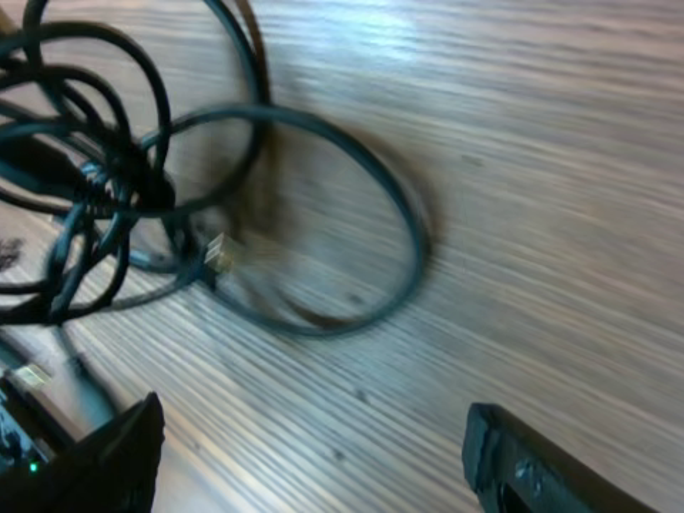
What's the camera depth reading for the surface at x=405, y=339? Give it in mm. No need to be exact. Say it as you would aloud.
One hundred seventy-seven millimetres.
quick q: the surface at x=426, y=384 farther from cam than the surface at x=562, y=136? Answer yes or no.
Yes.
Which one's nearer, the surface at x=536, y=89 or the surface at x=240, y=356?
The surface at x=536, y=89.
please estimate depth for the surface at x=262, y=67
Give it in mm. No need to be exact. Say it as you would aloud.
One hundred eighty-five millimetres.
